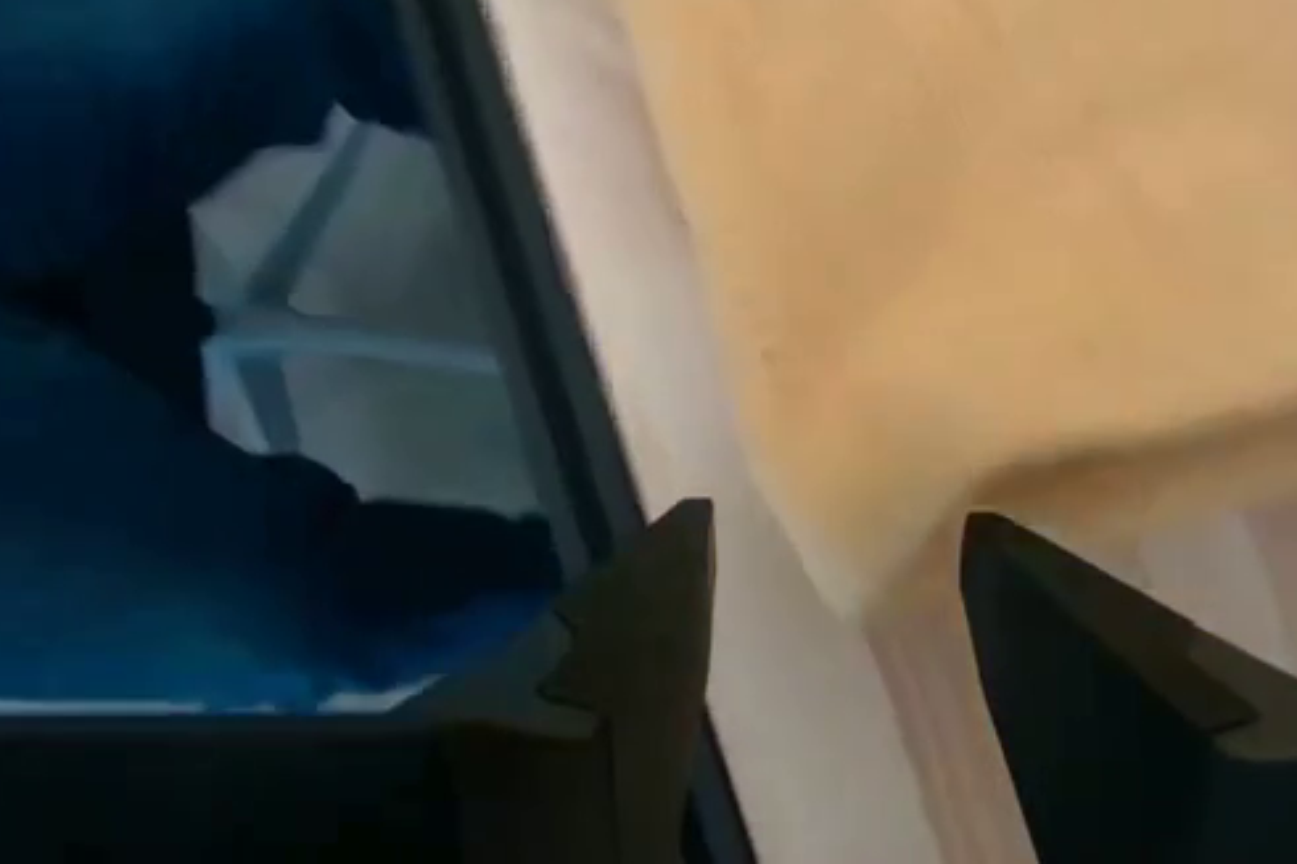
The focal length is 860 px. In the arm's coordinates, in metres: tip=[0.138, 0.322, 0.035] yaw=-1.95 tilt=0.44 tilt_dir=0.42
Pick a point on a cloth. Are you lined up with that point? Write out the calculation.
Cloth: at (1139, 175)
Going straight down, the gripper lands at: (894, 493)
Gap right in the image ≈ 0.037 m
Gap up in the image ≈ 0.051 m
Image right, in the arm's axes = (cos(yaw), sin(yaw)) = (cos(-1.95), sin(-1.95)) = (-0.370, -0.929)
Image up, in the arm's axes = (-sin(yaw), cos(yaw)) = (0.929, -0.370)
Move = gap right × image right + gap up × image up = 0.037 × (-0.370, -0.929) + 0.051 × (0.929, -0.370) = (0.034, -0.053) m
Target = tip + move = (0.138, 0.322) + (0.034, -0.053) = (0.172, 0.269) m
Length of the move = √(0.034² + (-0.053)²) = 0.063 m
Lined up (within 0.02 m)? 0.063 ≥ 0.02, so no
